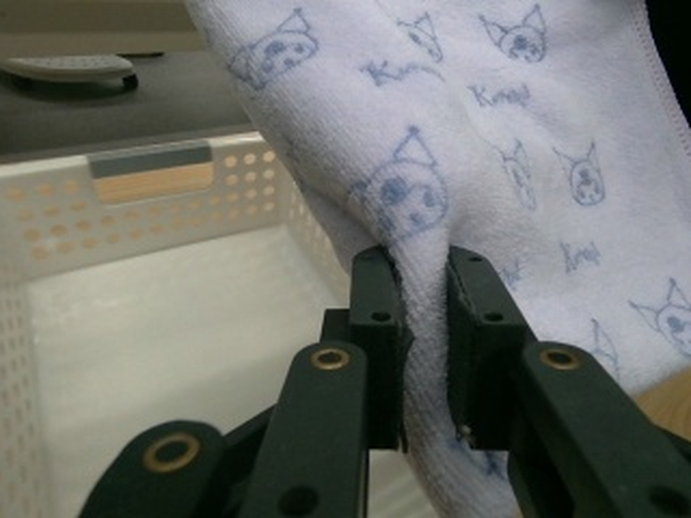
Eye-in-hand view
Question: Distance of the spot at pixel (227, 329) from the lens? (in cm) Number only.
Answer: 32.5

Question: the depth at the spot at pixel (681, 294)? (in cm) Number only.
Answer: 16.1

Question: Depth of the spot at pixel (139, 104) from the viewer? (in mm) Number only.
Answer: 1665

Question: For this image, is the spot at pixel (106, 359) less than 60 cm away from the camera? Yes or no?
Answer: Yes.

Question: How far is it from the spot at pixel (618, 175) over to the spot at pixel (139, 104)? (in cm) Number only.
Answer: 177.7

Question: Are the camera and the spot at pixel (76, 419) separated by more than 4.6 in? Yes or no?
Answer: Yes.

